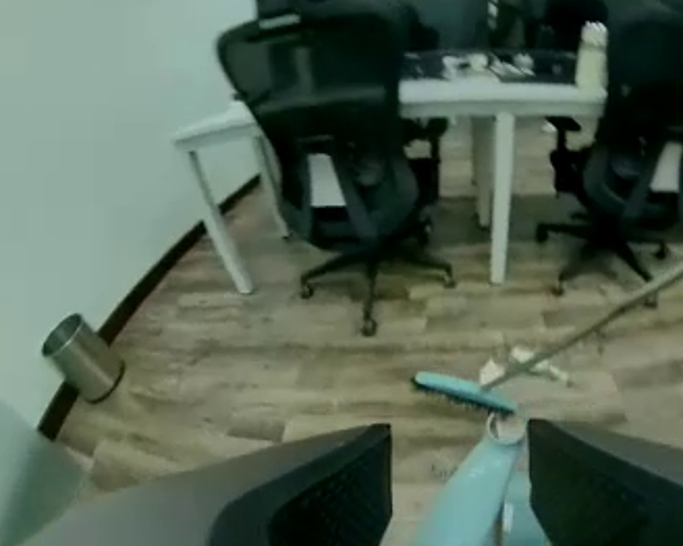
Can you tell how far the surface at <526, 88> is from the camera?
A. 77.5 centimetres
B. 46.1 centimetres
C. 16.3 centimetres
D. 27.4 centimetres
A.
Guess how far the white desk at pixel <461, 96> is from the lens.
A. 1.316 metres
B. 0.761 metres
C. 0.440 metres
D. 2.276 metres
B.
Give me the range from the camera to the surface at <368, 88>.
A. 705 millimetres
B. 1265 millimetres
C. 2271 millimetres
A.
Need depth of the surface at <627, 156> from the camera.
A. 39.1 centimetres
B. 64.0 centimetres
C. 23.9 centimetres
B.
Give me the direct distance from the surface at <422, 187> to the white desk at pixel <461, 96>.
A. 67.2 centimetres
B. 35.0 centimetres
B.
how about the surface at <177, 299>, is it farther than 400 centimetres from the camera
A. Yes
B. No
B.
